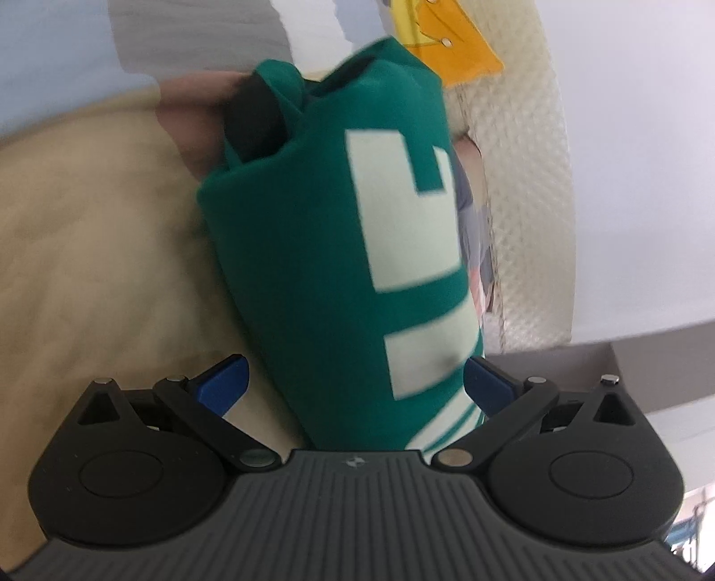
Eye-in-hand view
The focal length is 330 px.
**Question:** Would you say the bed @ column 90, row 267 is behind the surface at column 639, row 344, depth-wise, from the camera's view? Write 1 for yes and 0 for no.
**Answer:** 0

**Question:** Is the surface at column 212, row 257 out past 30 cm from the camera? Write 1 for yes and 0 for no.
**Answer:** 0

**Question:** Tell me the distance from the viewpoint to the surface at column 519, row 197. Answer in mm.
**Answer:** Estimated at 1101 mm.

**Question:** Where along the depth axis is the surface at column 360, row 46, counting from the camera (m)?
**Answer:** Maybe 0.45 m.

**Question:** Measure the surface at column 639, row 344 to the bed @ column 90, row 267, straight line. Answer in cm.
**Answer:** Around 188 cm.

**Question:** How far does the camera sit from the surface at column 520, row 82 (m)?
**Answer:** Depth: 0.89 m.

